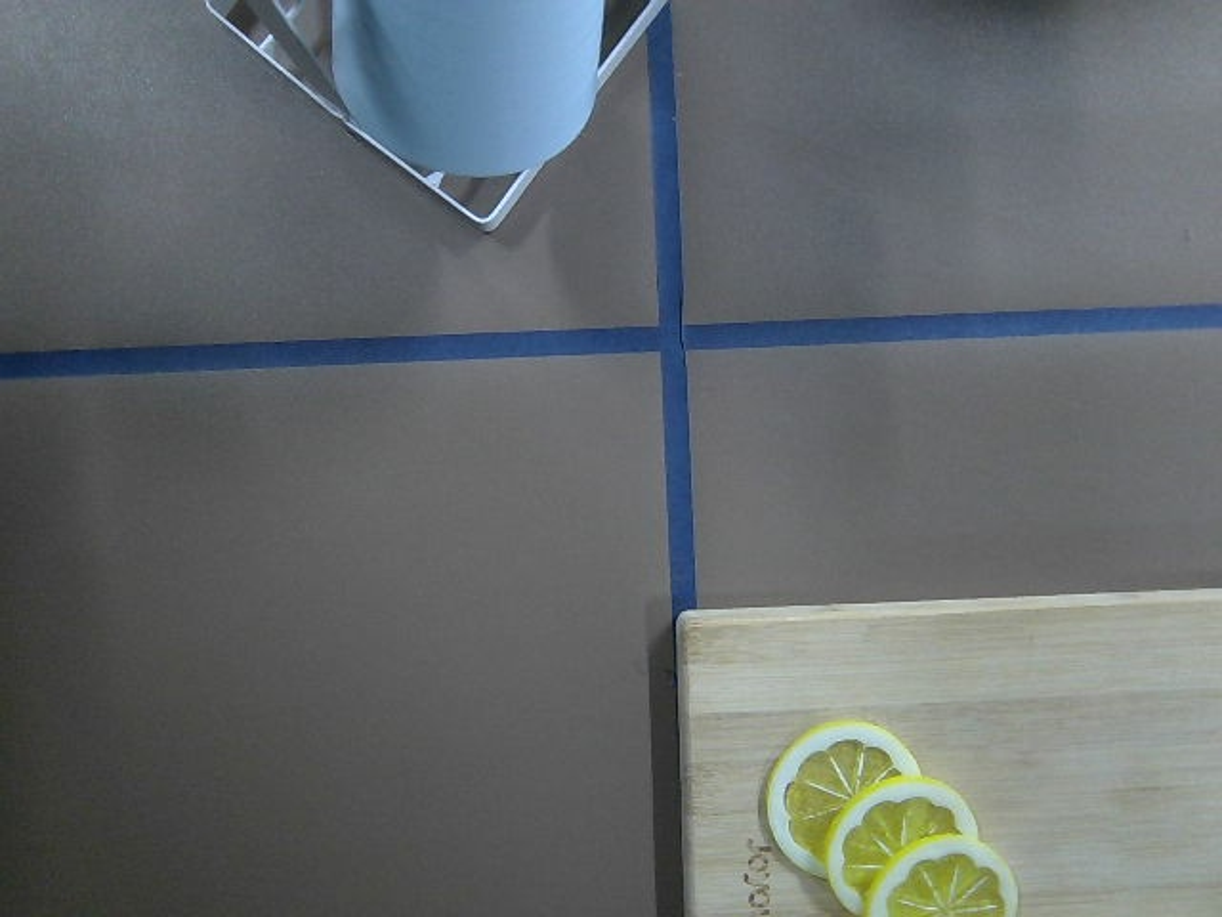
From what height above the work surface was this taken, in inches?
13.6 in
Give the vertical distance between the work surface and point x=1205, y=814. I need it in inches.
0.6 in
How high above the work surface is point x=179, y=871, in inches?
0.0 in
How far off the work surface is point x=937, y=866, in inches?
0.9 in
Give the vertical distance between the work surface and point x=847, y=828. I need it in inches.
0.9 in
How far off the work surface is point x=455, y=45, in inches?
5.2 in
